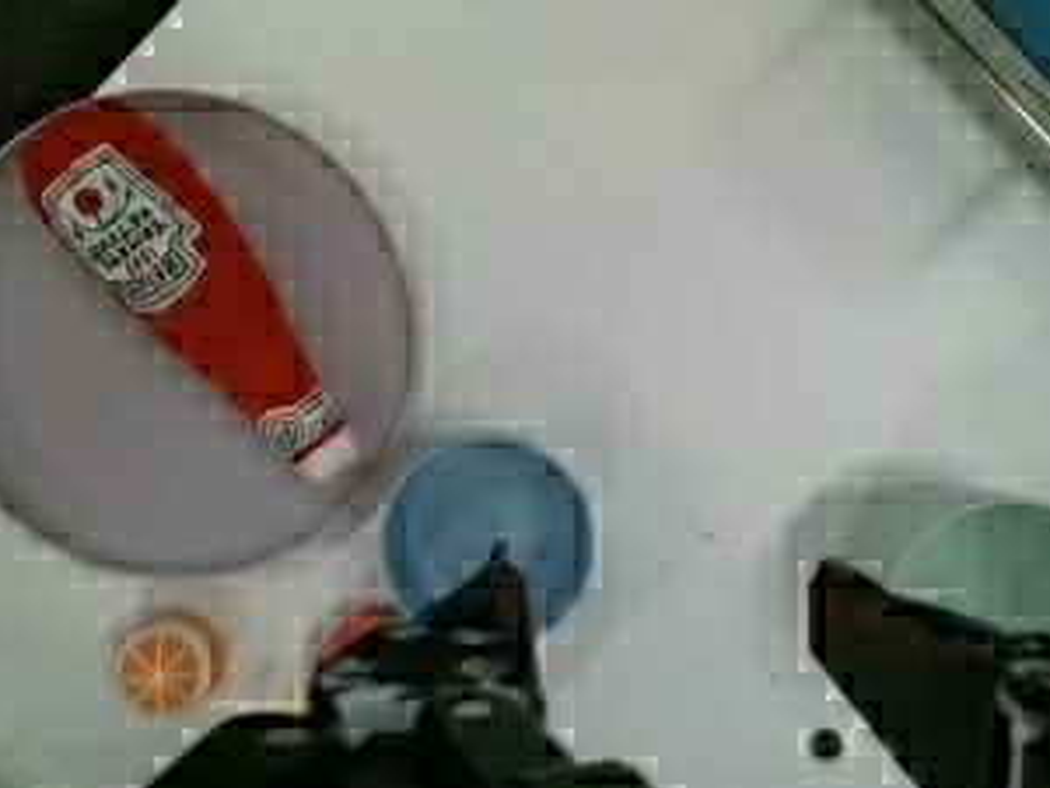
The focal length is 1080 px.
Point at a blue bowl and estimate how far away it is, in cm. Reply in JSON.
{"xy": [488, 527], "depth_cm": 55.2}
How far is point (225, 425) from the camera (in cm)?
54.5
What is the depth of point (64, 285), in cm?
53.9
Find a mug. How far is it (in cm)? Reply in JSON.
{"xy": [1013, 569], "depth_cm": 55.8}
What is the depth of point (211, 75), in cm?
54.1
